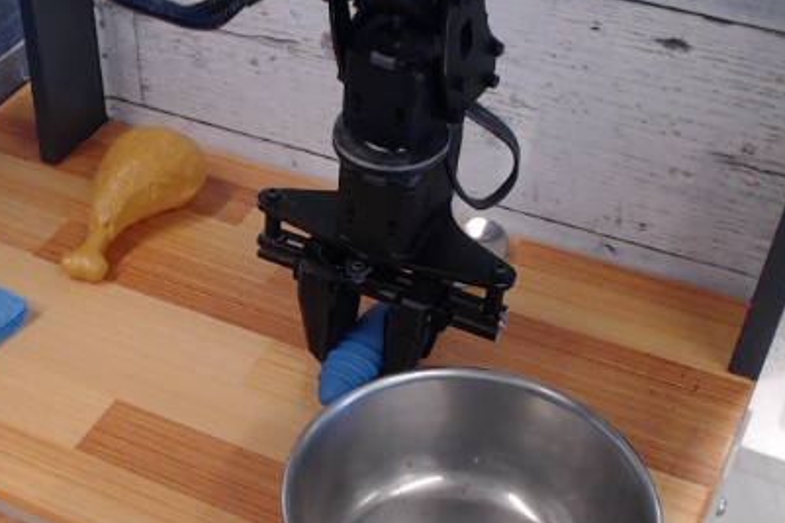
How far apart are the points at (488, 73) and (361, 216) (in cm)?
6.5
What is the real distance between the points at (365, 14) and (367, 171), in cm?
5.2
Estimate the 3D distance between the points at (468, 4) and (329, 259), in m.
0.125
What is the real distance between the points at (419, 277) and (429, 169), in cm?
6.0
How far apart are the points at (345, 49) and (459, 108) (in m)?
0.042
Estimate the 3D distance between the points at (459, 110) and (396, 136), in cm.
2.2
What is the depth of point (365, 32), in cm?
38.7
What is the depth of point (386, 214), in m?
0.418
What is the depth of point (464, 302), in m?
0.441
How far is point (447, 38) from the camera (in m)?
0.359
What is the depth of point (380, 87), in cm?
38.4
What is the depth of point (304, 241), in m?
0.465
